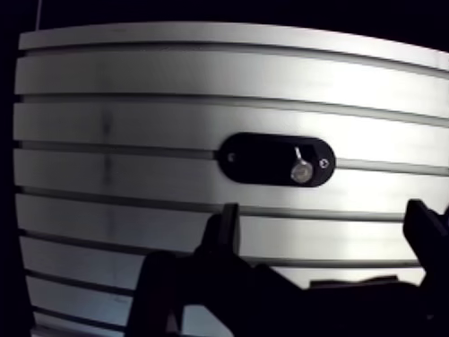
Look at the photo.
**Is the width of the black oval holder at pixel (262, 159) too great for fingers that open to 10 centimetres?
A. Yes
B. No**
B

**Which 3D move takes the silvery bolt at pixel (300, 170) to the black oval holder at pixel (262, 159), stated as camera left/right, up/down and forward/back distances?
A. 3.0 centimetres right; 1.0 centimetres up; 3.8 centimetres forward
B. 3.0 centimetres left; 1.0 centimetres up; 3.8 centimetres forward**
B

